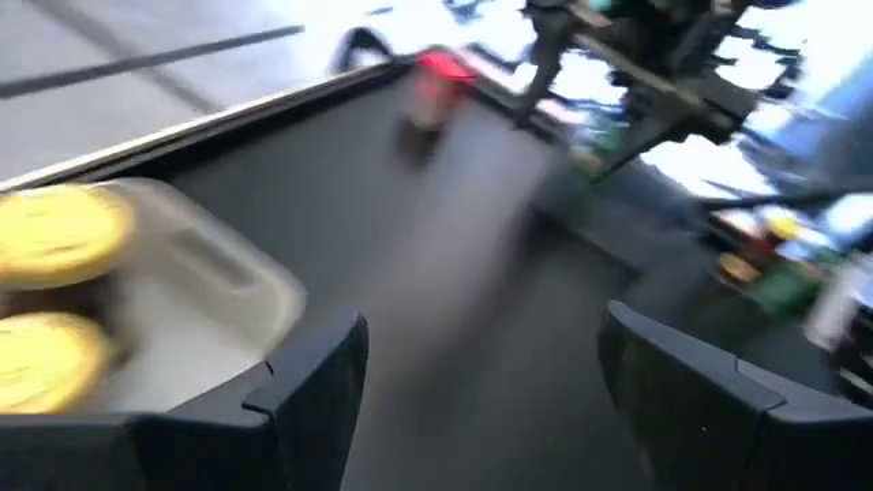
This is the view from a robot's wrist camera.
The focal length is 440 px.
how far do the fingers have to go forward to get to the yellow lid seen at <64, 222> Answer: Approximately 9.0 cm
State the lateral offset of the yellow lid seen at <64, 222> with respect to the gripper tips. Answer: 17.8 cm left
